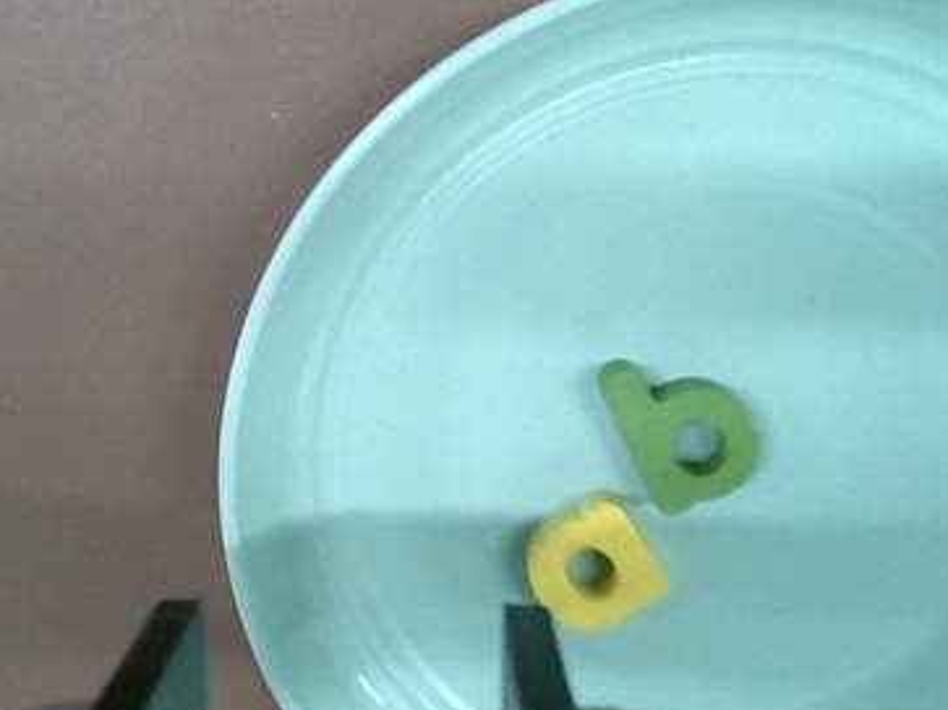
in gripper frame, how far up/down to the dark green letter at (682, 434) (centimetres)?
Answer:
It's 2.7 centimetres up.
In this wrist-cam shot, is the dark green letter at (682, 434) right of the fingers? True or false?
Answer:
True.
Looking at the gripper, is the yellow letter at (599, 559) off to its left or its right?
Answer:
The yellow letter at (599, 559)? right.
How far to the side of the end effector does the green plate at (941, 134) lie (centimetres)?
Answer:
Looks like 10.5 centimetres to the right.
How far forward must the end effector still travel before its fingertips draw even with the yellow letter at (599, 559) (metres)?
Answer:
Approximately 0.047 metres.
